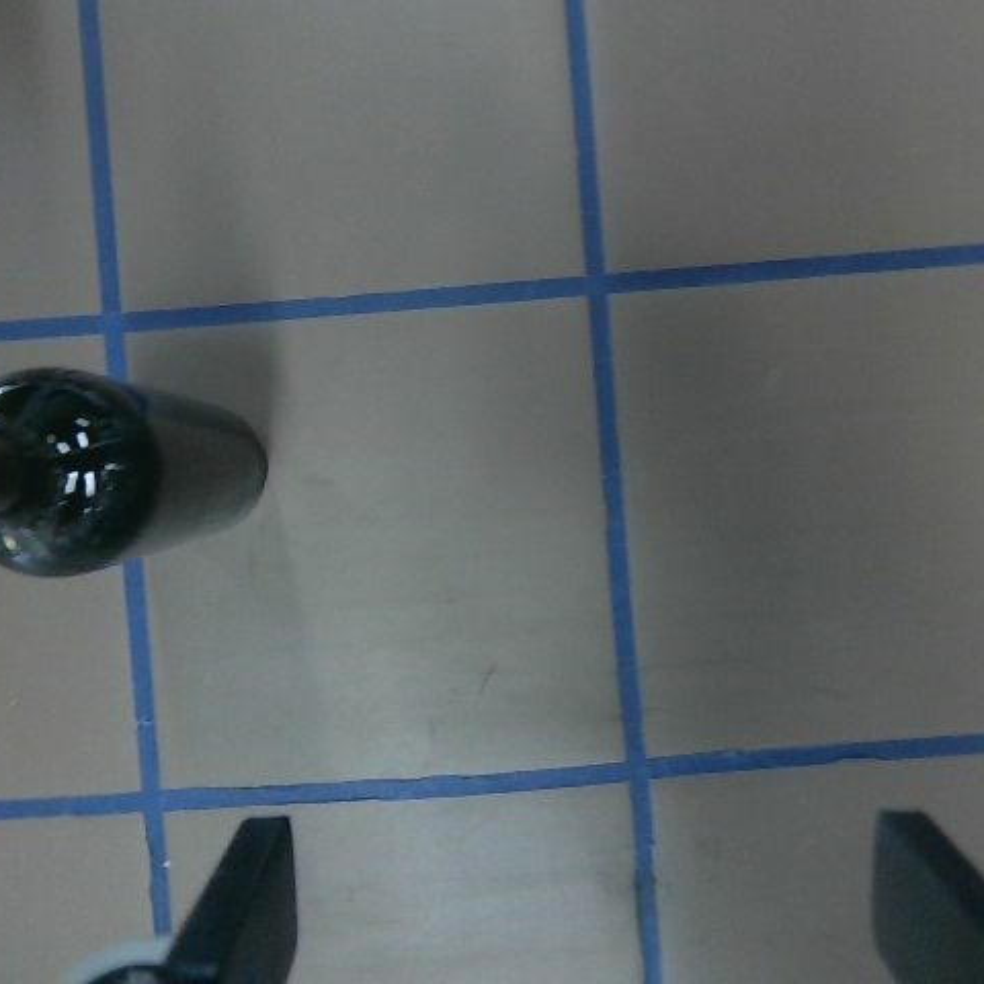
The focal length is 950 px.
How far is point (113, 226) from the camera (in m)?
0.468
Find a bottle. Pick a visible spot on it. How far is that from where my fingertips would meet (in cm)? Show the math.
Where the fingertips would meet: pixel (577, 835), depth ≈ 16.0 cm
Bottle: pixel (62, 470), depth ≈ 29.0 cm
Forward = object depth − fingertip depth = 29.0 − 16.0 = 13.0 cm
Right of the fingertips ≈ -14.8 cm
Down from the fingertips ≈ -6.5 cm
Distance = √(forward² + right² + down²) = √(13.0² + (-14.8)² + (-6.5)²) = 20.7 cm
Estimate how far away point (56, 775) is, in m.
0.472
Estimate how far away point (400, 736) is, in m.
0.470
